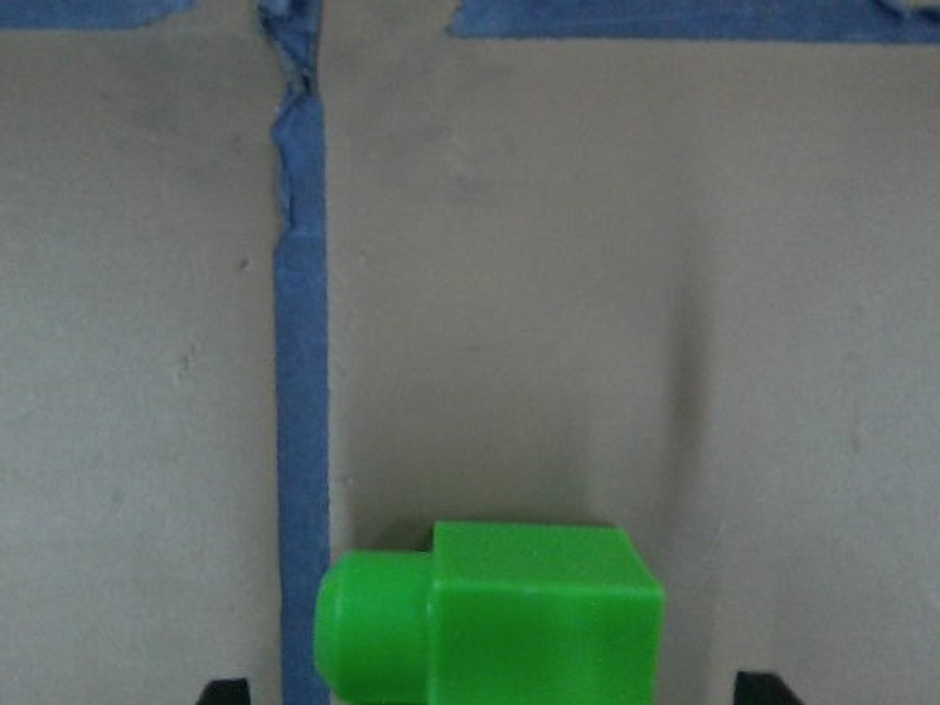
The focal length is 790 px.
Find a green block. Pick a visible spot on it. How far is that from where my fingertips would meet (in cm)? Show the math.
Where the fingertips would meet: at (487, 693), depth ≈ 16.0 cm
Green block: at (491, 659), depth ≈ 12.9 cm
Forward = object depth - fingertip depth = 12.9 - 16.0 = -3.1 cm
Right of the fingertips ≈ -0.2 cm
Down from the fingertips ≈ -1.7 cm
Distance = sqrt(forward^2 + right^2 + down^2) = sqrt((-3.1)^2 + (-0.2)^2 + (-1.7)^2) = 3.5 cm
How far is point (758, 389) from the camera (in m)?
0.15
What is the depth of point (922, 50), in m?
0.14
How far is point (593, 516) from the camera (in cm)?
16.0
